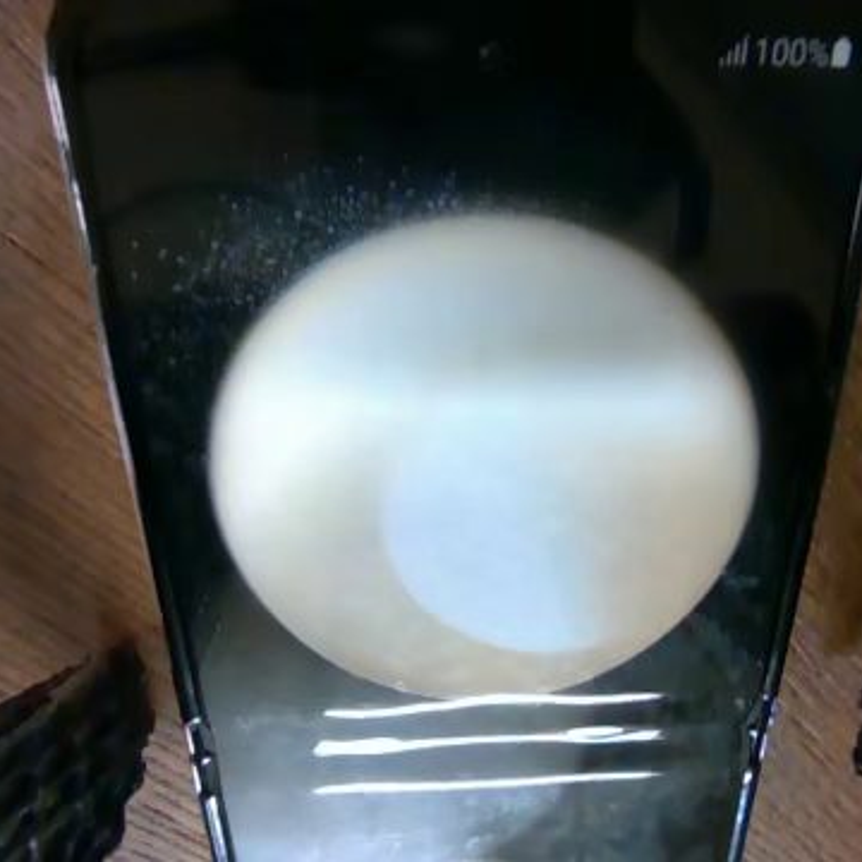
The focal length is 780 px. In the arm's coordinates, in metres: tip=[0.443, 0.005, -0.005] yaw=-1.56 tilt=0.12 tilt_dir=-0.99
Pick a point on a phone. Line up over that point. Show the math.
Phone: at (281, 128)
Where the gripper would land: (510, 695)
Error right in the image ~ -0.021 m
Error up in the image ~ 0.065 m
Image right, in the arm's axes = (cos(yaw), sin(yaw)) = (cos(-1.56), sin(-1.56)) = (0.011, -1.000)
Image up, in the arm's axes = (-sin(yaw), cos(yaw)) = (1.000, 0.011)
Move = error right * image right + error up * image up = -0.021 * (0.011, -1.000) + 0.065 * (1.000, 0.011) = (0.065, 0.022) m
Target = tip + move = (0.443, 0.005) + (0.065, 0.022) = (0.508, 0.027) m
Length of the move = sqrt(0.065**2 + 0.022**2) = 0.069 m
Already lined up (within 0.02 m)? 0.069 >= 0.02, so no
